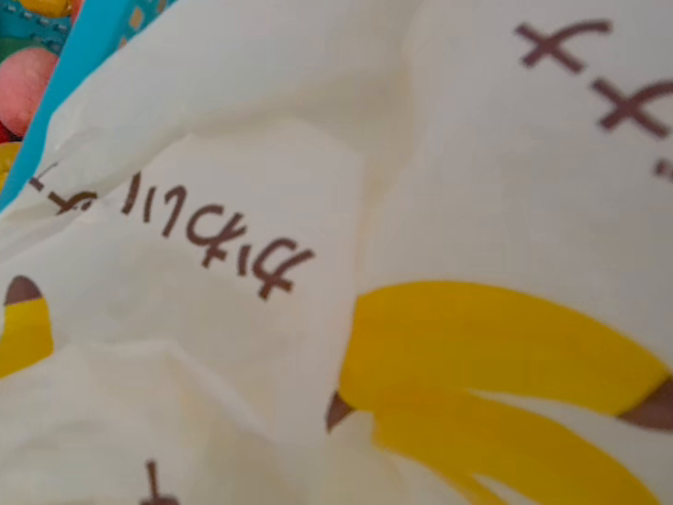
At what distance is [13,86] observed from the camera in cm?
26.0

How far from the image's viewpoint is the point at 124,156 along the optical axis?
130mm

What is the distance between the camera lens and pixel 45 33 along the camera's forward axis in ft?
1.012

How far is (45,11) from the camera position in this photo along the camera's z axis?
0.950 ft

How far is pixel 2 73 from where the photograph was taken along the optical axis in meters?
0.262

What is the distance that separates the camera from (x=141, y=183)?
0.400ft
